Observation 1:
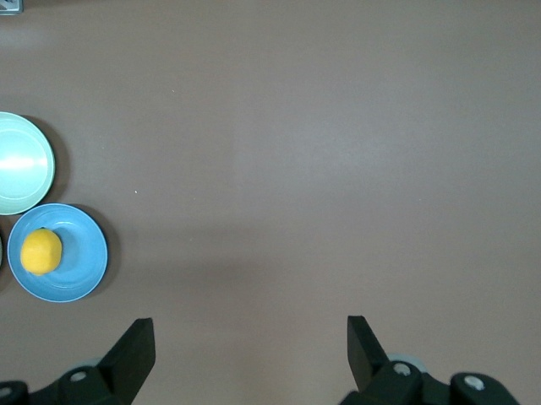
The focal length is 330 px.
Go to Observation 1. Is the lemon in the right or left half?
Left.
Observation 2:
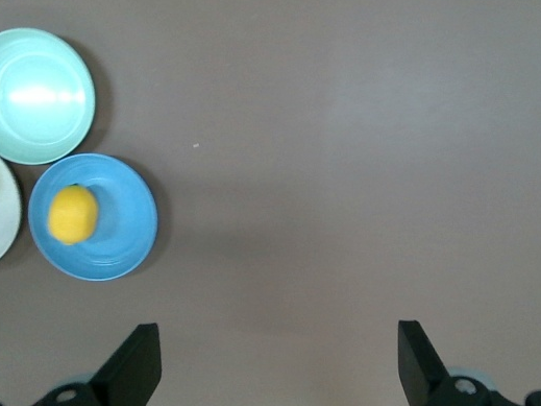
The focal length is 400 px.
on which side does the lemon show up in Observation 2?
Left.
